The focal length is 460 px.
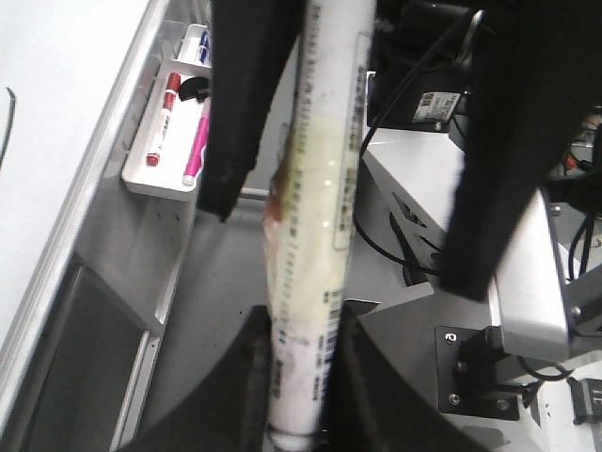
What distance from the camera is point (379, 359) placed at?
8.8 cm

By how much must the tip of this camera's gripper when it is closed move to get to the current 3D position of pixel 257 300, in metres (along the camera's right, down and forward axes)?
(-0.114, 0.209, 1.082)

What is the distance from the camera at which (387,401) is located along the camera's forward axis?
74 millimetres

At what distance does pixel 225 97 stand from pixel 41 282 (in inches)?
11.81

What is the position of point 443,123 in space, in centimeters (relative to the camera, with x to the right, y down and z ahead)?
(16.5, -9.7, 54.0)

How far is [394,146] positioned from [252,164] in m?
0.461

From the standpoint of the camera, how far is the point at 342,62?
3.60 inches

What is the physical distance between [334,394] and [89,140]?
0.352 meters

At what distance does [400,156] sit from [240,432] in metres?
0.504

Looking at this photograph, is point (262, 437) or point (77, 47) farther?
point (77, 47)

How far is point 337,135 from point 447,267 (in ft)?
0.129

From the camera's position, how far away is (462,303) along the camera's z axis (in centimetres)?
59.5

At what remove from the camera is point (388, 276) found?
3.546 feet

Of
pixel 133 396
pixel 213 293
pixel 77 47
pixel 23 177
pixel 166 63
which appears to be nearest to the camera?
pixel 23 177

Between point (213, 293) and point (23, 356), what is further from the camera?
point (213, 293)

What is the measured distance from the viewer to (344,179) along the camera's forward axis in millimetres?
95

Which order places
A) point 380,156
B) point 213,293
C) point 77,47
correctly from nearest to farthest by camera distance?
1. point 77,47
2. point 380,156
3. point 213,293

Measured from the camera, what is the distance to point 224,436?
0.206 ft

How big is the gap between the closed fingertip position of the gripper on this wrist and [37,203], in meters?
0.297

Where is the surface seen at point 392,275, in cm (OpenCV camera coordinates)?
(21.3, 15.9, 108.1)

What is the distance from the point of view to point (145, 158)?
0.554m

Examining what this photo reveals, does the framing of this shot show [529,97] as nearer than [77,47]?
Yes

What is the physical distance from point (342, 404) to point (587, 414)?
0.553m

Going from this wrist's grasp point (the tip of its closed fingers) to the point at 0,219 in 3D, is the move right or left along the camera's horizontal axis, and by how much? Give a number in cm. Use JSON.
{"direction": "left", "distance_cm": 20.5}

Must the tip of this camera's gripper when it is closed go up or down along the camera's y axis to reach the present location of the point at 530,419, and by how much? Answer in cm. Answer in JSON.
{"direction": "down", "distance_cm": 17.7}

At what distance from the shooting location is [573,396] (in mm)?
522

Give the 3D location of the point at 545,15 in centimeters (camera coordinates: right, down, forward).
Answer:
(4.7, -3.7, 9.1)
